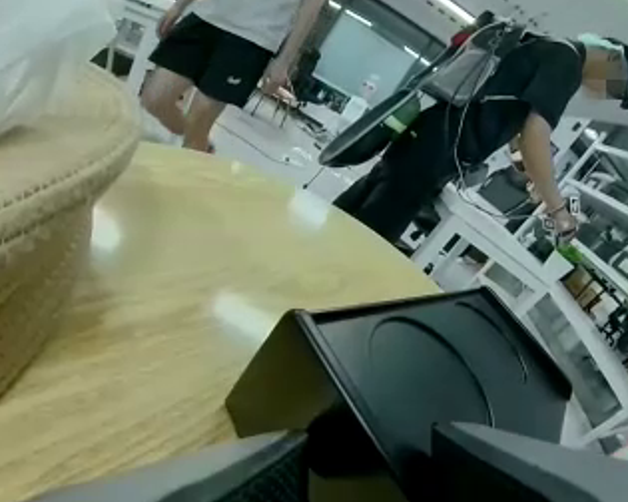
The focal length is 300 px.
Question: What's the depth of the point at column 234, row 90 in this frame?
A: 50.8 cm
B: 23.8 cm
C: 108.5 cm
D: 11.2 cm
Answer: C

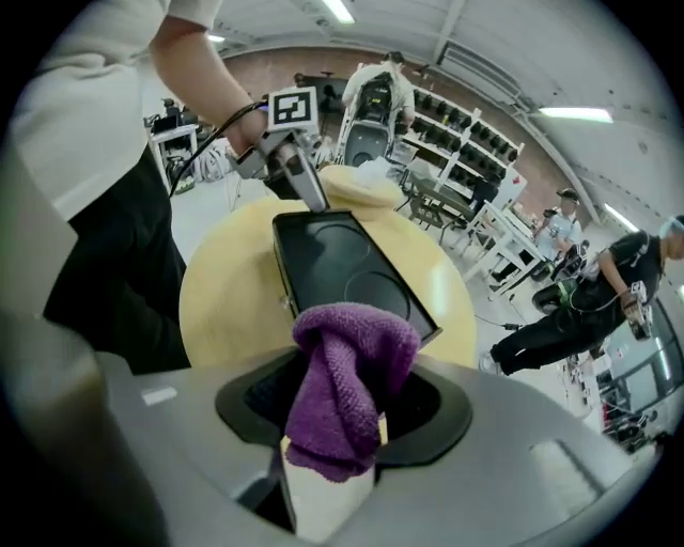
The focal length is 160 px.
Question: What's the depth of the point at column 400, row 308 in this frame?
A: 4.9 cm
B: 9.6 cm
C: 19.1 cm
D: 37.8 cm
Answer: C

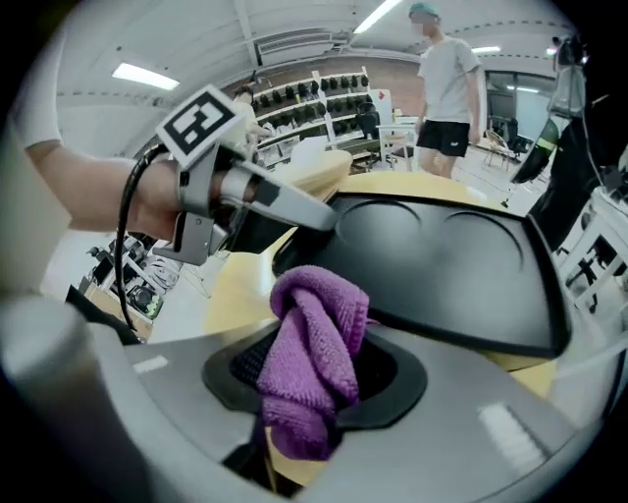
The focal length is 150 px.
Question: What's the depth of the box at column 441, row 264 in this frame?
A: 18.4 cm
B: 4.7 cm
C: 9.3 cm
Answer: C

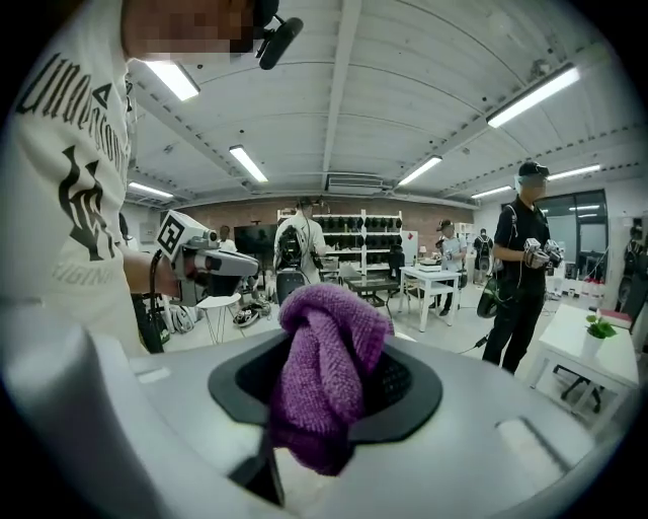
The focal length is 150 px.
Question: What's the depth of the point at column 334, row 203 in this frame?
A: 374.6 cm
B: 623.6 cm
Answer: A

